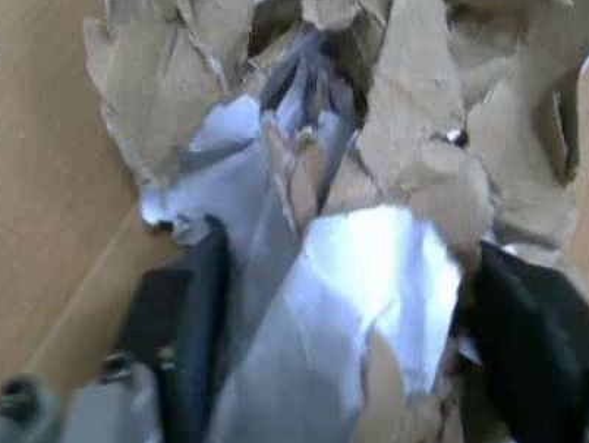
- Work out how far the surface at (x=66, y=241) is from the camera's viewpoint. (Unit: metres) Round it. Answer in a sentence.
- It's about 0.14 m away.
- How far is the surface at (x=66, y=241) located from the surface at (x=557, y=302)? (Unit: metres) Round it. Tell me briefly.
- Around 0.13 m, point to point.
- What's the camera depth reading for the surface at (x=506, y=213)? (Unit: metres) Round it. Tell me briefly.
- 0.13 m.
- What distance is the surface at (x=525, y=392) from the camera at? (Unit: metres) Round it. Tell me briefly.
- Looks like 0.10 m.
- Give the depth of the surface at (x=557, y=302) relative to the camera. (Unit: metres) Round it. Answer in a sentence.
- It's 0.10 m away.
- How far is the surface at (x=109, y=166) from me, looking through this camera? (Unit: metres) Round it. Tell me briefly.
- About 0.15 m from the camera.
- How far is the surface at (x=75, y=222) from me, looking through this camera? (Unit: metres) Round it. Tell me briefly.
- Somewhere near 0.15 m.
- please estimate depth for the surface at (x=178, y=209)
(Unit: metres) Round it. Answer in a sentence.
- The surface at (x=178, y=209) sits about 0.14 m away.
